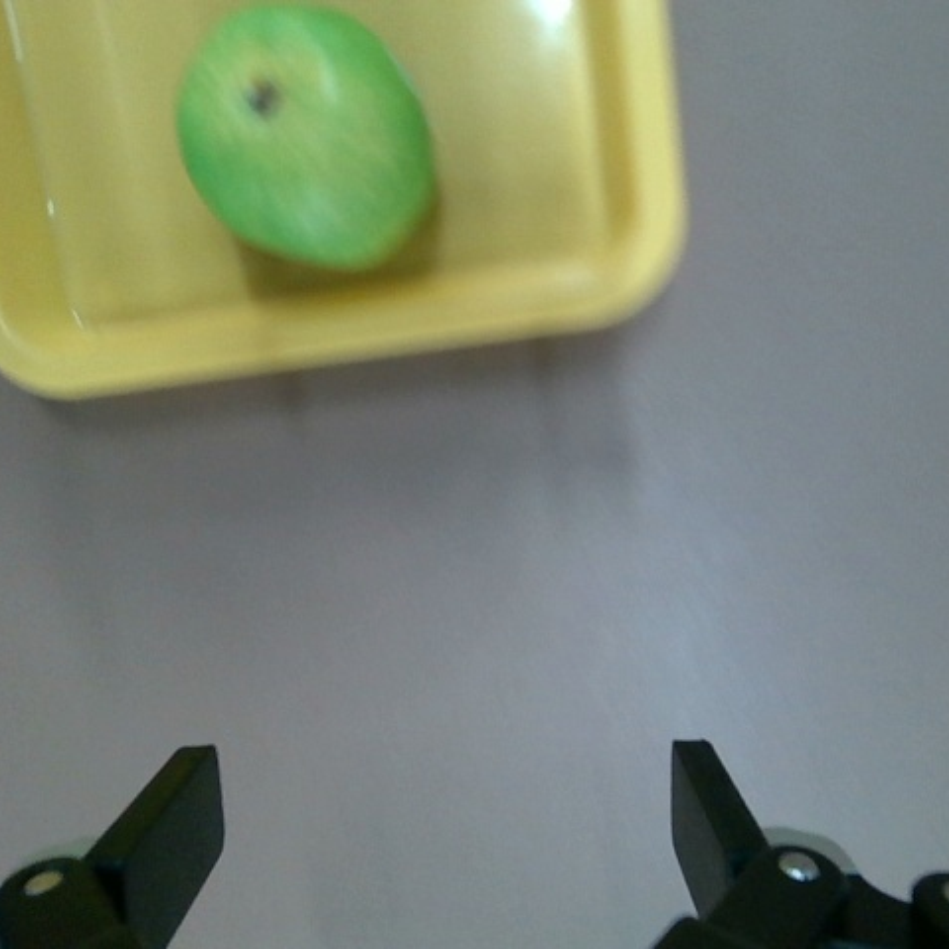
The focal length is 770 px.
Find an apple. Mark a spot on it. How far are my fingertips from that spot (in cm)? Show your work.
Where the fingertips would meet: pixel (446, 756), depth ≈ 16.4 cm
Apple: pixel (301, 119), depth ≈ 21.9 cm
Forward = object depth − fingertip depth = 21.9 − 16.4 = 5.5 cm
Right of the fingertips ≈ -4.5 cm
Down from the fingertips ≈ -16.3 cm
Distance = √(forward² + right² + down²) = √(5.5² + (-4.5)² + (-16.3)²) = 17.8 cm
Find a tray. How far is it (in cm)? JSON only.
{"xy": [103, 285], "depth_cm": 30.3}
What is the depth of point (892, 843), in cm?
31.1
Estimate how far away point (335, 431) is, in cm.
30.4
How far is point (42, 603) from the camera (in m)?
0.326
